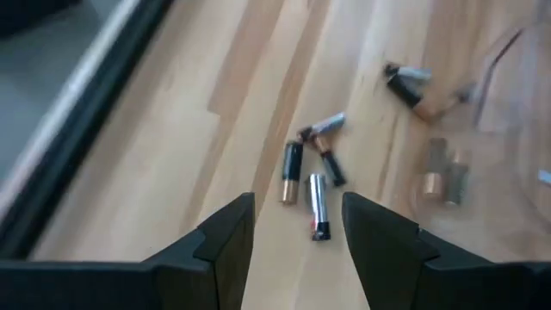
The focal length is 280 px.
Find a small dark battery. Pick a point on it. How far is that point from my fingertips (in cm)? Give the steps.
Where the fingertips would meet: pixel (303, 206), depth ≈ 11.0 cm
Small dark battery: pixel (294, 147), depth ≈ 22.7 cm
Forward = object depth − fingertip depth = 22.7 − 11.0 = 11.7 cm
Right of the fingertips ≈ 0.3 cm
Down from the fingertips ≈ -2.7 cm
Total distance = √(forward² + right² + down²) = √(11.7² + 0.3² + (-2.7)²) = 12.0 cm
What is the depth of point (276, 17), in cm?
27.4
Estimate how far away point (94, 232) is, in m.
0.202
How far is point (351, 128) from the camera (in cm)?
24.7
